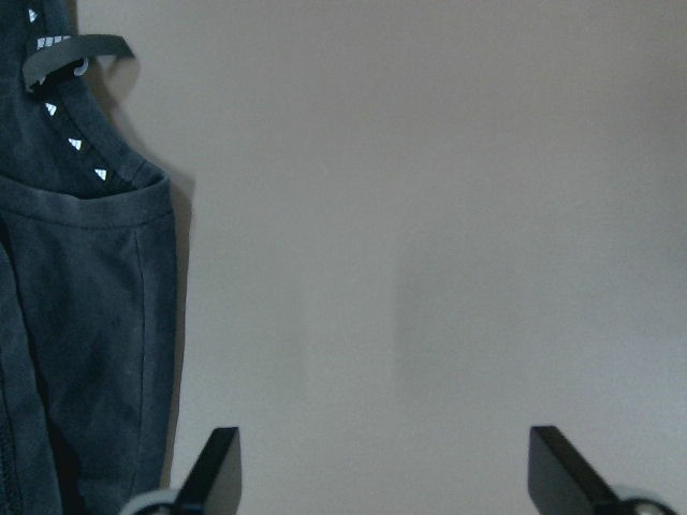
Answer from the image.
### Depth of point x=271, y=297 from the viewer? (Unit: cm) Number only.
24.7

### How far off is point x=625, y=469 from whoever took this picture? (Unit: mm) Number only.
228

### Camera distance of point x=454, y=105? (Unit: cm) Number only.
27.0

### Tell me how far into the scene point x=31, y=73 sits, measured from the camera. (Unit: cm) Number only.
27.3

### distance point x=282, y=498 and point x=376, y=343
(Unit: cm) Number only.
8.2

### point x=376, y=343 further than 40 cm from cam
No.

